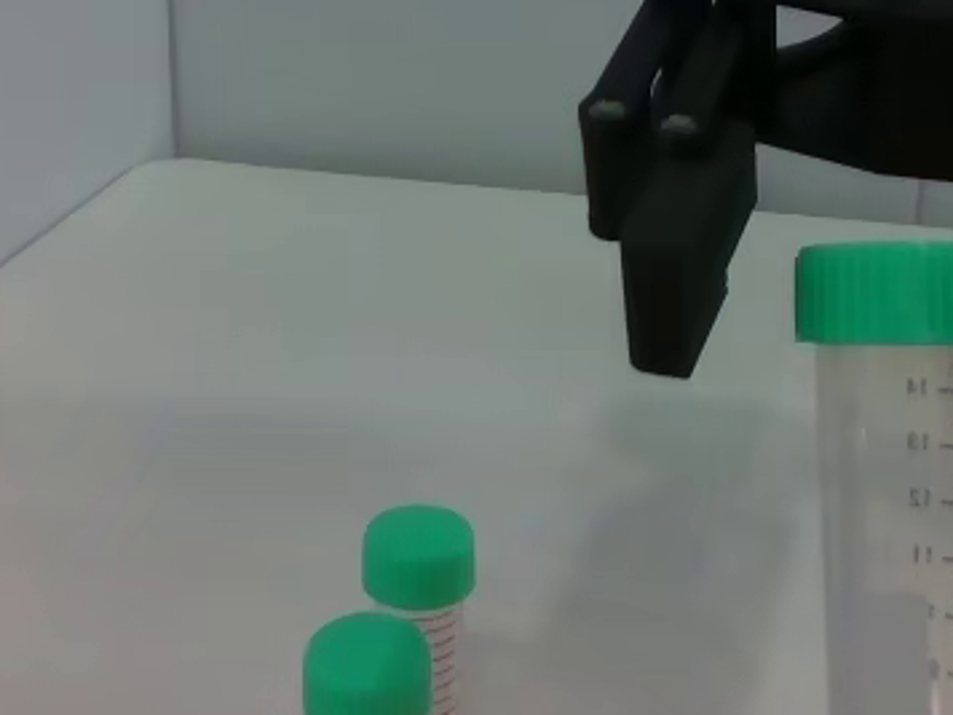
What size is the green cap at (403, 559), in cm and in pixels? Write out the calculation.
Real size: about 1.9 cm
Opposite edges: (365, 559), (472, 559)
Apparent size = 472 - 365 = 107 px
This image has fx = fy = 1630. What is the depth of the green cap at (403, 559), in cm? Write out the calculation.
Distance from the camera = focal length * real size / apparent size = 1630 * 1.9 / 107 = 28.9 cm
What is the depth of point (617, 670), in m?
0.461
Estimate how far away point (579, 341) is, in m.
0.669
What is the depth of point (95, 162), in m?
0.794
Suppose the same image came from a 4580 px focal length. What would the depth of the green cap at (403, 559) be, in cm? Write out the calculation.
Distance from the camera = focal length * real size / apparent size = 4580 * 1.9 / 107 = 81.3 cm
